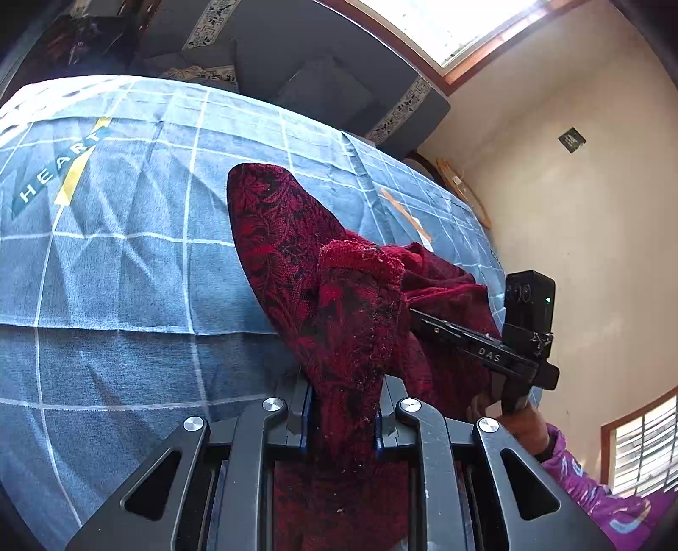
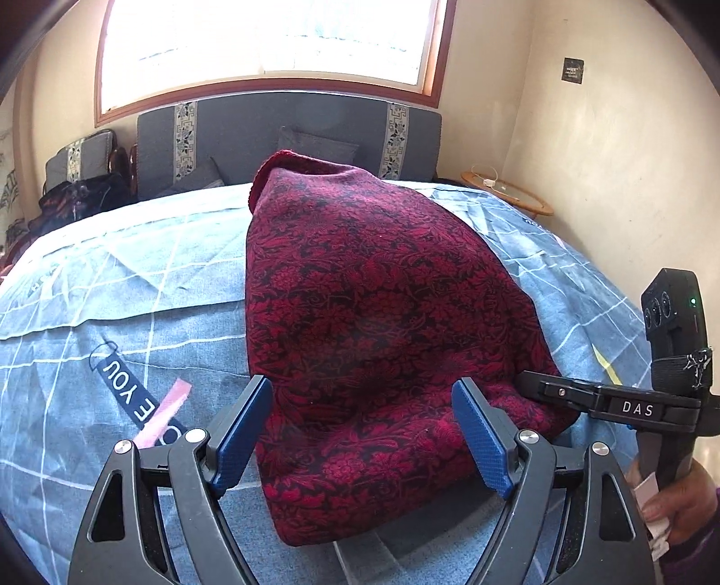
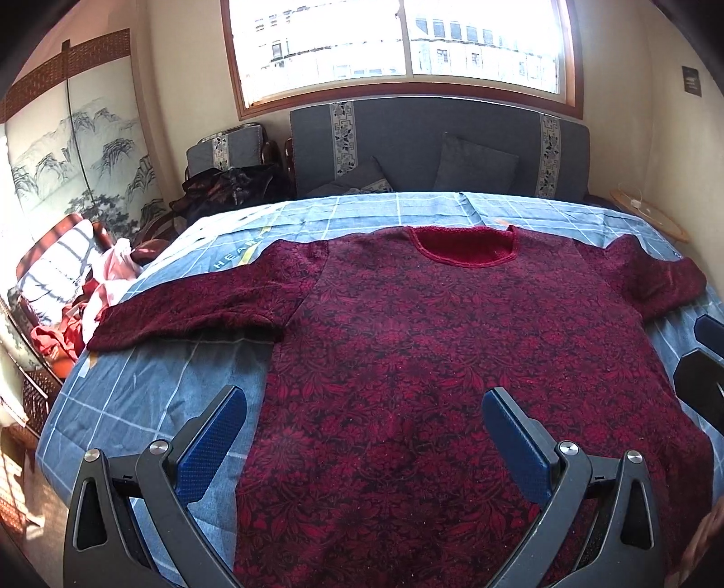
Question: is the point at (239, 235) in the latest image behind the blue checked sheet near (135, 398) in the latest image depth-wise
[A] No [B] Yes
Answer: [B] Yes

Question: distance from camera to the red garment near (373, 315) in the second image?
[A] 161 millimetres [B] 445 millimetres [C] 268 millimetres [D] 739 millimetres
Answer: [A] 161 millimetres

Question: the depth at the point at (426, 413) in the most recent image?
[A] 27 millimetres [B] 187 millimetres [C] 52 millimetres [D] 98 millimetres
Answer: [B] 187 millimetres

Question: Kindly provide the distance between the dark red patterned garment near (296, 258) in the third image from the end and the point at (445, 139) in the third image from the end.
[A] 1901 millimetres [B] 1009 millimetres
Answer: [A] 1901 millimetres

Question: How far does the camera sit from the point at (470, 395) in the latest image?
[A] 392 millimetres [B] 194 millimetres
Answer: [B] 194 millimetres

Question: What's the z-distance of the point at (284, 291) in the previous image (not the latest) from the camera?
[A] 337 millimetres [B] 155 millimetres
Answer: [B] 155 millimetres

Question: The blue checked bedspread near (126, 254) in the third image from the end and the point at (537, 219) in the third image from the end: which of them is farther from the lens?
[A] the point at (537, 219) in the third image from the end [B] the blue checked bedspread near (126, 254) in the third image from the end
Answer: [A] the point at (537, 219) in the third image from the end

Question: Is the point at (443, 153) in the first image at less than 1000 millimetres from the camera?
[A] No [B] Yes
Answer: [A] No

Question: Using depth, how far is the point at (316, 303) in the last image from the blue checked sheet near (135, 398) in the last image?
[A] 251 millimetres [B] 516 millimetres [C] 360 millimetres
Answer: [A] 251 millimetres

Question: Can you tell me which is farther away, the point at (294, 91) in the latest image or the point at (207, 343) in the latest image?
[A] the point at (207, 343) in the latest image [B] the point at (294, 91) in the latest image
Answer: [B] the point at (294, 91) in the latest image

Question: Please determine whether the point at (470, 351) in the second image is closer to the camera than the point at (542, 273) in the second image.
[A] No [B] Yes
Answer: [B] Yes

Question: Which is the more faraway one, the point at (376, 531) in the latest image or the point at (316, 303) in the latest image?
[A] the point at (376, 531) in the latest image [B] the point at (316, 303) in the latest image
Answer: [B] the point at (316, 303) in the latest image

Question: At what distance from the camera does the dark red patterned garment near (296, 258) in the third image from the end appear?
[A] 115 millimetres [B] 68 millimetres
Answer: [A] 115 millimetres

